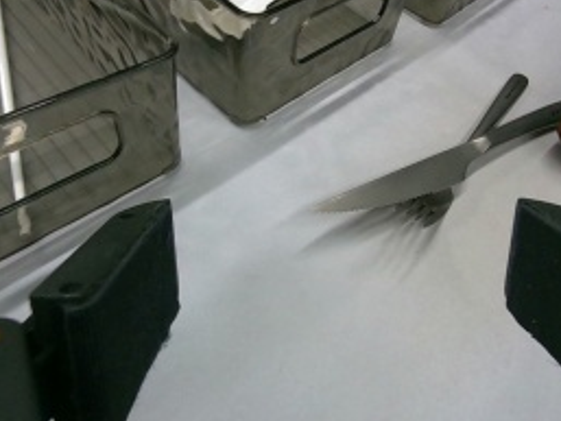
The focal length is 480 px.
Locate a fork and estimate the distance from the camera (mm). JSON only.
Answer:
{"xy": [476, 129], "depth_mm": 297}

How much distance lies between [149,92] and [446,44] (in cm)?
24.4

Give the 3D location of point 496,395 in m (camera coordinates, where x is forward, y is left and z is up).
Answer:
(0.209, -0.097, -0.083)

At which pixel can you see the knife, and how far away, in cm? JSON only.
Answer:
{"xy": [433, 166], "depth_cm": 26.0}

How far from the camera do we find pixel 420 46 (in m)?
0.345

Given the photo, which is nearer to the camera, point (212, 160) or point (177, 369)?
point (177, 369)

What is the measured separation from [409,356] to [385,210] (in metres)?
0.080

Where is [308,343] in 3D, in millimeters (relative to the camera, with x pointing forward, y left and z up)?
(214, -13, -60)

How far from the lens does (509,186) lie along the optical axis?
0.278 metres

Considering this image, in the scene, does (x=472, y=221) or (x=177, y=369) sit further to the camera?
(x=472, y=221)

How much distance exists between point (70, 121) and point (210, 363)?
11.4 centimetres

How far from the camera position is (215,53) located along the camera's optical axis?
25.4 cm

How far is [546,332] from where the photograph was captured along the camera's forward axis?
8.7 cm

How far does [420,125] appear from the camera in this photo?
11.74 inches

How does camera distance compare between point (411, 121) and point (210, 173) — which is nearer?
point (210, 173)

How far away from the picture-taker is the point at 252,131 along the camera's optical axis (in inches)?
11.02

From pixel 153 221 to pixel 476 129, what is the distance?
26.2 centimetres

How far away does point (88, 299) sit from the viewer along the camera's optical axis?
67 millimetres

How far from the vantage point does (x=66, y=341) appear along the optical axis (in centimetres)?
6.6
